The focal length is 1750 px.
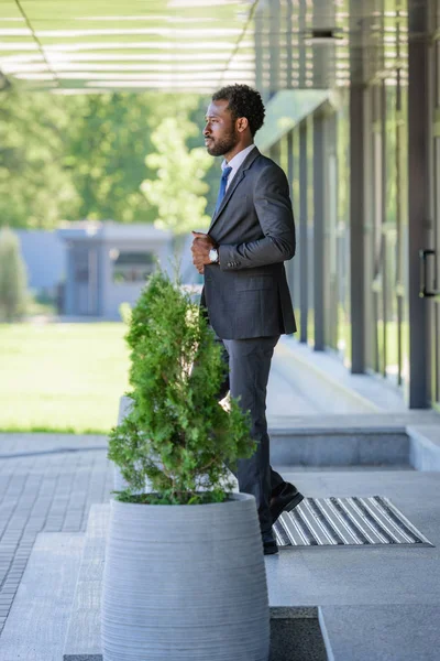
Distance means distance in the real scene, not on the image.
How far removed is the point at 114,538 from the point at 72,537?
525 centimetres

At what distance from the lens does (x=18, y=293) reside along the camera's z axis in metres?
59.9

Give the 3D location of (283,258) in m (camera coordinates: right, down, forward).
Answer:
(0.26, -0.30, 7.25)

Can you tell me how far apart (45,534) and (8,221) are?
64.6 m

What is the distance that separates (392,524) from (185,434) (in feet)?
10.8

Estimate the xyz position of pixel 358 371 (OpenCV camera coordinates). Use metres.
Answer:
(1.65, 0.49, 21.01)

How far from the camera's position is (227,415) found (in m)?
5.88

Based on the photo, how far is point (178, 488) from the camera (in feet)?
19.0

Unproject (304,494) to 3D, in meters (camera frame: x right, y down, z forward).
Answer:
(0.50, 0.97, 10.37)

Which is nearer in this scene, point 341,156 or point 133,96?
point 341,156

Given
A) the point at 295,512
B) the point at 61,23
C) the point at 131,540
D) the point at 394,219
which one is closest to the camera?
the point at 131,540

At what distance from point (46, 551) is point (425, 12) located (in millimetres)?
6218

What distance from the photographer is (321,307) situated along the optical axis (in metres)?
27.2

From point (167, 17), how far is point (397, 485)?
5.69m

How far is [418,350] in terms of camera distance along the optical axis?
1599 cm

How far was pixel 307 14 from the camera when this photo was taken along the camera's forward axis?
14495mm

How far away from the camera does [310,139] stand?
1126 inches

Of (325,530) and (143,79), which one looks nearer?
(325,530)

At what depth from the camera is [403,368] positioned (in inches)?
724

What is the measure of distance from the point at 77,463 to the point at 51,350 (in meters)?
25.4

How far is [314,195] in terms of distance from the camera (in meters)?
28.3

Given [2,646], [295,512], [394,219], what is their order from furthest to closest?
[394,219] → [295,512] → [2,646]
